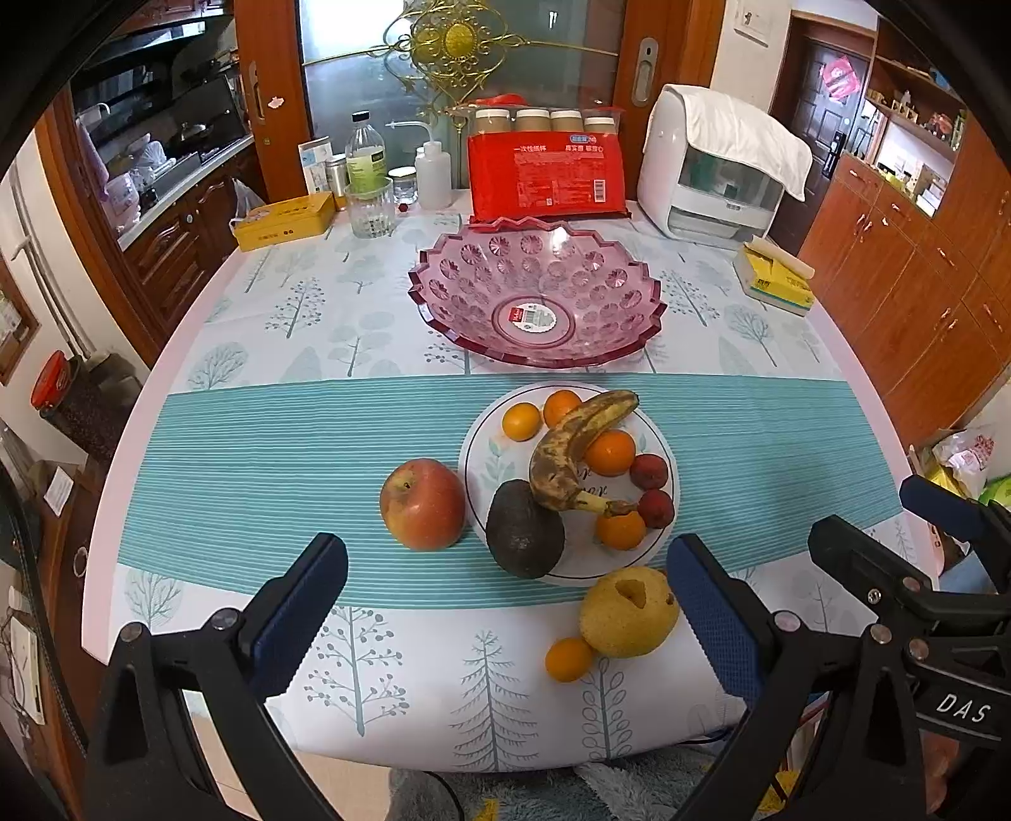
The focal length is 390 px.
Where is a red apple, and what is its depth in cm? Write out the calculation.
Location: (423, 494)
Opposite edges: (422, 458), (422, 550)
Apparent size = 550 - 458 = 92 px
Real size ≈ 6.7 cm
Depth = focal length * real size / apparent size = 390 * 6.7 / 92 = 28.4 cm
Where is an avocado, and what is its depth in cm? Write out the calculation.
Location: (524, 531)
Opposite edges: (492, 502), (555, 565)
Apparent size = sqrt((555 - 492)^2 + (565 - 502)^2) = 89 px
Real size ≈ 6.4 cm
Depth = focal length * real size / apparent size = 390 * 6.4 / 89 = 28.0 cm
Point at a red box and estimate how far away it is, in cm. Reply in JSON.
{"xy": [521, 172], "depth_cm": 51.3}
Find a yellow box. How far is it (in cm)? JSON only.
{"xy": [300, 218], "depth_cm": 54.0}
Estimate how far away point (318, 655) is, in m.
0.241
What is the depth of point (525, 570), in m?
0.256
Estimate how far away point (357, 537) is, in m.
0.299
